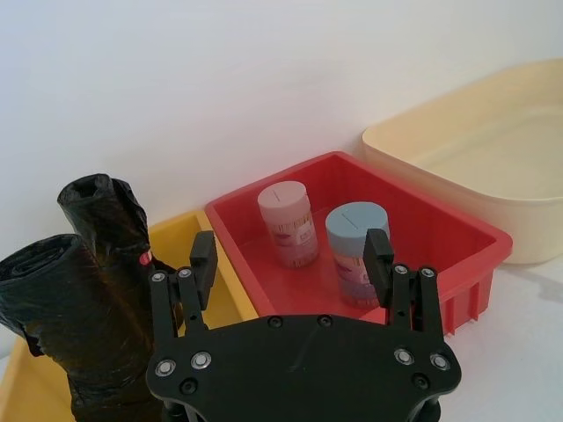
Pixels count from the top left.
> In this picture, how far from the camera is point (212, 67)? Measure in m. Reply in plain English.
Relative to the camera, point (212, 67) sits at a depth of 0.350 metres.
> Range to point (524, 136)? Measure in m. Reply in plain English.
The distance between the lens and point (524, 136) is 0.516 metres.
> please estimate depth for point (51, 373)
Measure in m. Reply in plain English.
The image puts point (51, 373) at a depth of 0.295 metres.
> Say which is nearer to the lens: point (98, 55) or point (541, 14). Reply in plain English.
Between point (98, 55) and point (541, 14), the one more in the foreground is point (98, 55).
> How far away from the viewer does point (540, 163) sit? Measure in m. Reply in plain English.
In this image, the depth of point (540, 163) is roughly 0.458 metres.
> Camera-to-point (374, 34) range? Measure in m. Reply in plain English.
Point (374, 34) sits 0.428 metres from the camera.
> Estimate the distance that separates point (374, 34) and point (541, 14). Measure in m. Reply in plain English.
In the real scene, point (374, 34) and point (541, 14) are separated by 0.291 metres, point to point.
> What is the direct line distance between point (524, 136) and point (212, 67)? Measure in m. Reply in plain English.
As the crow flies, point (524, 136) to point (212, 67) is 0.468 metres.
